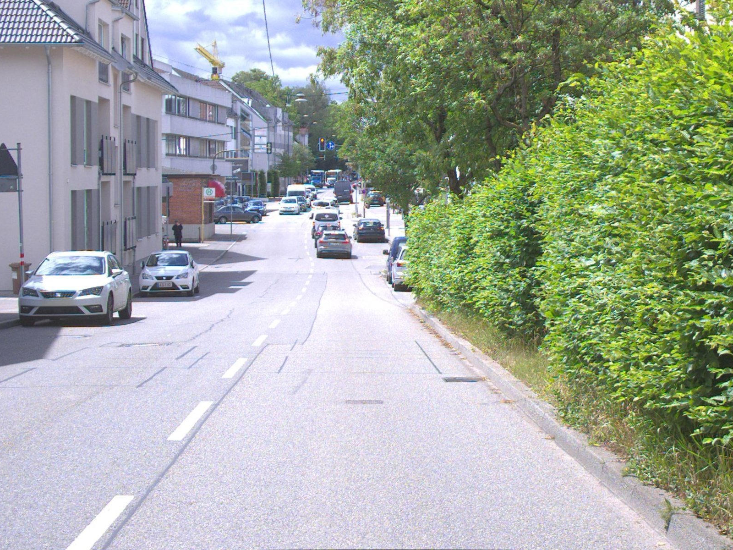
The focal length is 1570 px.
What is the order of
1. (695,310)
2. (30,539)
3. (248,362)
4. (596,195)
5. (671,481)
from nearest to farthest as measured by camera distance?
1. (695,310)
2. (30,539)
3. (671,481)
4. (596,195)
5. (248,362)

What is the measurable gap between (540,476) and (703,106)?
3.60 metres

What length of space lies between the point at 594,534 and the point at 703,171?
6.77 ft

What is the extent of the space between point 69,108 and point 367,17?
1983 cm

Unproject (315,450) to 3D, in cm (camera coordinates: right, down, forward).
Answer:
(-38, 132, 1188)

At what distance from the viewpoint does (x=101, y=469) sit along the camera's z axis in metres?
10.9

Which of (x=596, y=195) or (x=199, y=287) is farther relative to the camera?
(x=199, y=287)

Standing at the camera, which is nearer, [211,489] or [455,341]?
[211,489]

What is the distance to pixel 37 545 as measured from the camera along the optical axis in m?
8.00

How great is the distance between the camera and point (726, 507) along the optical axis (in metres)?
7.99

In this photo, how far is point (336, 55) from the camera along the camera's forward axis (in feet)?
106

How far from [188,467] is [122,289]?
66.2ft

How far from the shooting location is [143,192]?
62362 millimetres

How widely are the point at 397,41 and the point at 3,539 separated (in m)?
19.7

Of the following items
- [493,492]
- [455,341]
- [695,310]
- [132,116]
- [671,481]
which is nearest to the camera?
[695,310]

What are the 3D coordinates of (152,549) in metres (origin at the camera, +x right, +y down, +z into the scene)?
(-1.09, 1.39, 8.04)

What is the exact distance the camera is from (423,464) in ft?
36.5

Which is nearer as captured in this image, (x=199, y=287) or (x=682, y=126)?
(x=682, y=126)

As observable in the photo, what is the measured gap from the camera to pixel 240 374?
18724mm

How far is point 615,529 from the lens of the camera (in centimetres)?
871

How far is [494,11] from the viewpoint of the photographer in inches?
902

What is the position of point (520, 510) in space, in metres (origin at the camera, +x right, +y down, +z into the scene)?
(0.91, 1.39, 9.30)

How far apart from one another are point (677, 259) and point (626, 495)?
2.11 meters
